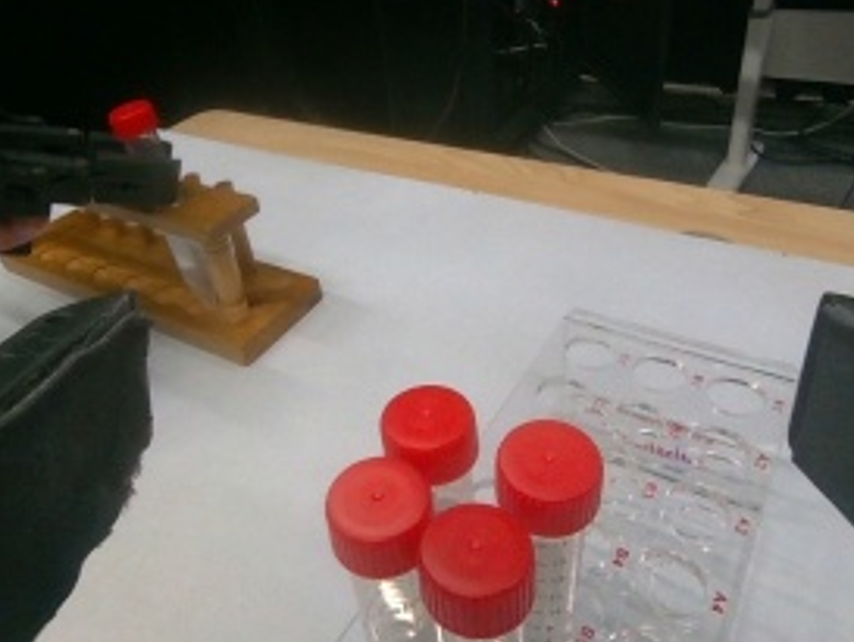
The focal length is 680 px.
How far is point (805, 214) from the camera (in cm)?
44.7
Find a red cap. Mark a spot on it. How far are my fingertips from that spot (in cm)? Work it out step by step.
Where the fingertips would meet: at (453, 320), depth ≈ 11.2 cm
Red cap: at (549, 461), depth ≈ 13.2 cm
Ahead = object depth - fingertip depth = 13.2 - 11.2 = 2.0 cm
Right of the fingertips ≈ 2.0 cm
Down from the fingertips ≈ 2.9 cm
Straight-line distance = √(ahead² + right² + down²) = √(2.0² + 2.0² + 2.9²) = 4.1 cm
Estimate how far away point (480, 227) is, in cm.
45.0
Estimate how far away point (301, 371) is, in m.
0.356
